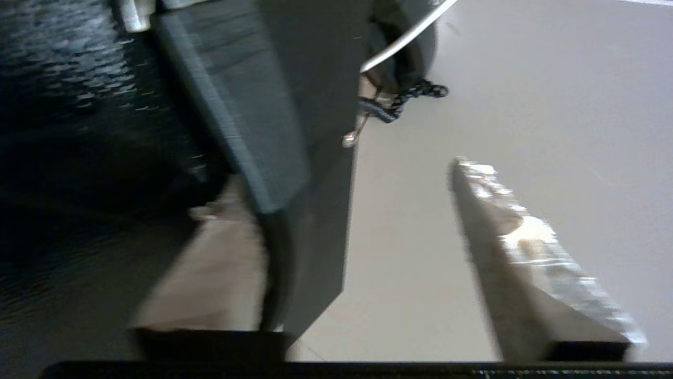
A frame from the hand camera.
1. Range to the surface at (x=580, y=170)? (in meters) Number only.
0.360
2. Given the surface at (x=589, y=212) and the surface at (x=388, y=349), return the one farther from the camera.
surface at (x=388, y=349)
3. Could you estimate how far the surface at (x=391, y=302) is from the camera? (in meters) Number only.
0.428
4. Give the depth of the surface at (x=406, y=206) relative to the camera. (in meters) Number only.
0.435
